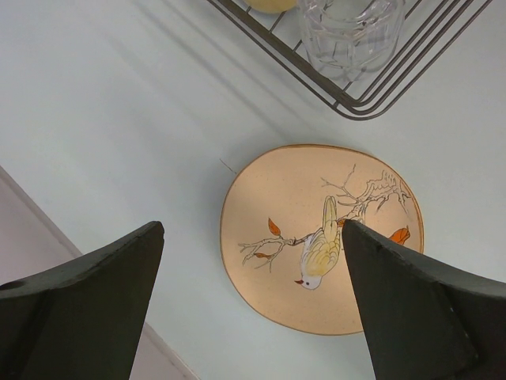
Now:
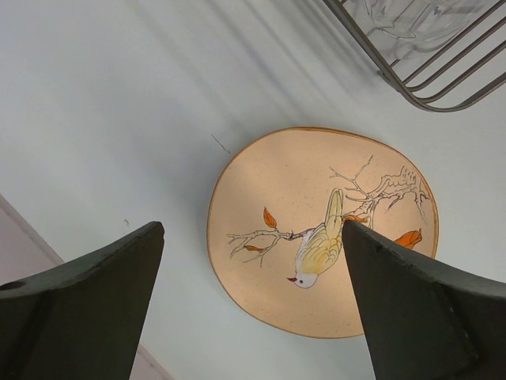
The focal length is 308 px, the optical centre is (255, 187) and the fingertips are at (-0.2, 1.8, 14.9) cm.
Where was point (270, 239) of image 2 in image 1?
[276, 246]
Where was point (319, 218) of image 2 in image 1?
[316, 224]
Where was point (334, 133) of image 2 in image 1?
[320, 147]
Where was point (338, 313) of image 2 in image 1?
[343, 311]
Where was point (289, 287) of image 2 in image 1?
[297, 289]
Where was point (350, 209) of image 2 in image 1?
[343, 213]
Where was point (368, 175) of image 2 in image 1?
[355, 181]
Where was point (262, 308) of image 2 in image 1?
[274, 309]
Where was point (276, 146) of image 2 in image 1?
[272, 163]
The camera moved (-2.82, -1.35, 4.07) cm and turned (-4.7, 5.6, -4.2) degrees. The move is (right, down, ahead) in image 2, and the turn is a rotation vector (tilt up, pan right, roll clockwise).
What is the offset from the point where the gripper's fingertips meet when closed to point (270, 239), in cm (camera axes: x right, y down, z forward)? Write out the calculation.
In image 1: (276, 246)
Lens distortion: small
Corrected for the turn = (276, 246) rotated by (4.7, -5.6, 4.2) degrees = (242, 220)
Disparity in x = 242 - 270 = -28 px
Pixels from centre = 242 - 255 = -13 px
Depth = (focal length * move right - pixels from centre * move ahead) / disparity = (308 * (-2.82) - (-13) * 4.07) / (-28) = (-868.56 - (-52.91)) / (-28) = -815.65 / (-28) = 29.1 cm
Right of the camera = (x - centre x) * depth / focal length = (270 - 255) * 29.1 / 308 = 1.4 cm
Down from the camera = (y - centre y) * depth / focal length = (239 - 187) * 29.1 / 308 = 4.9 cm
From the fingertips = (right, down, depth) - fingertips = (1.4, 4.9, 29.1) - (-0.2, 1.8, 14.9) = (1.6, 3.1, 14.2) cm
Between the fingers? no
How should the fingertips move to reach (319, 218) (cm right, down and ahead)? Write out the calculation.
In image 1: (316, 224)
Lens distortion: small
Corrected for the turn = (316, 224) rotated by (4.7, -5.6, 4.2) degrees = (283, 201)
Disparity in x = 283 - 319 = -36 px
Pixels from centre = 283 - 255 = 28 px
Depth = (focal length * move right - pixels from centre * move ahead) / disparity = (308 * (-2.82) - 28 * 4.07) / (-36) = (-868.56 - 113.96) / (-36) = -982.52 / (-36) = 27.3 cm
Right of the camera = (x - centre x) * depth / focal length = (319 - 255) * 27.3 / 308 = 5.7 cm
Down from the camera = (y - centre y) * depth / focal length = (218 - 187) * 27.3 / 308 = 2.7 cm
From the fingertips = (right, down, depth) - fingertips = (5.7, 2.7, 27.3) - (-0.2, 1.8, 14.9) = (5.9, 0.9, 12.4) cm
Between the fingers? no
